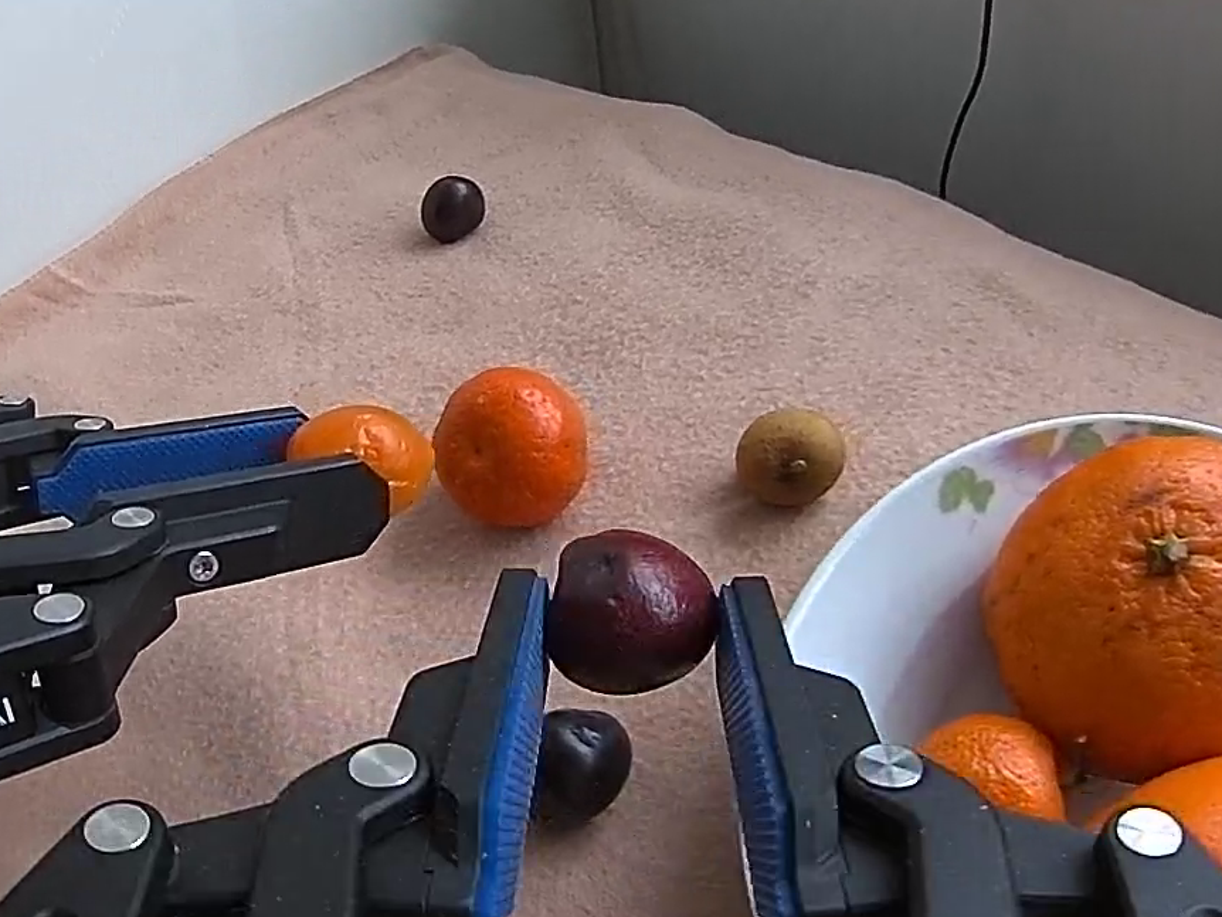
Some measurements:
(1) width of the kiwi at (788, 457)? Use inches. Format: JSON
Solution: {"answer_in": 1.1}
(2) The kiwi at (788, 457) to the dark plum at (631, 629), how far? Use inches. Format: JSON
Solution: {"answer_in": 4.2}
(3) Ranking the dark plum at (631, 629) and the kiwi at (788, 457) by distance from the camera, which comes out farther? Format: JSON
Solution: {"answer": "kiwi"}
